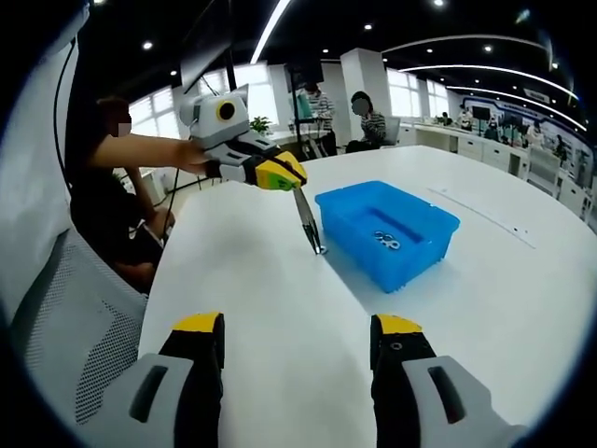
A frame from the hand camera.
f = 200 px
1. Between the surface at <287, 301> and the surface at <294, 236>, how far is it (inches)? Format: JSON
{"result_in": 4.8}
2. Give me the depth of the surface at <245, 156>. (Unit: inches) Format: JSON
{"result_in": 8.3}
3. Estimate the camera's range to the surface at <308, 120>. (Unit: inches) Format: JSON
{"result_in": 64.8}
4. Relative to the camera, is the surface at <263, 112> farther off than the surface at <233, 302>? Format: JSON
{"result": true}
